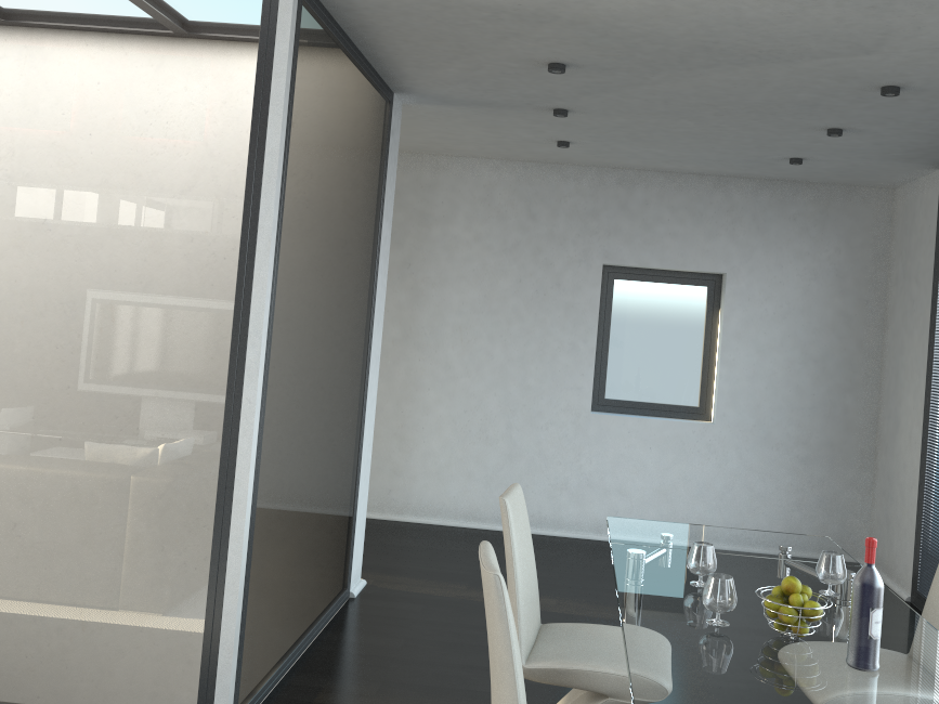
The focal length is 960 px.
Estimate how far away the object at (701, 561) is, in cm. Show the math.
Edges: (701, 541), (701, 586)
Actual size ≈ 14.8 cm
Size in pixels = 586 − 541 = 45 px
Distance = focal length × actual size / size in pixels = 960 × 14.8 / 45 = 315.7 cm
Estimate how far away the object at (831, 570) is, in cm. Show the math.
Edges: (828, 550), (833, 596)
Actual size ≈ 15.1 cm
Size in pixels = √((833 − 828)² + (596 − 550)²) = 46 px
Distance = focal length × actual size / size in pixels = 960 × 15.1 / 46 = 315.1 cm
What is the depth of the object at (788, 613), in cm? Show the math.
Edges: (755, 591), (830, 610)
Actual size ≈ 21.4 cm
Size in pixels = √((830 − 755)² + (610 − 591)²) = 77 px
Distance = focal length × actual size / size in pixels = 960 × 21.4 / 77 = 266.8 cm
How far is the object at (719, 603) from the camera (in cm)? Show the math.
Edges: (719, 573), (719, 626)
Actual size ≈ 15.2 cm
Size in pixels = 626 − 573 = 53 px
Distance = focal length × actual size / size in pixels = 960 × 15.2 / 53 = 275.3 cm
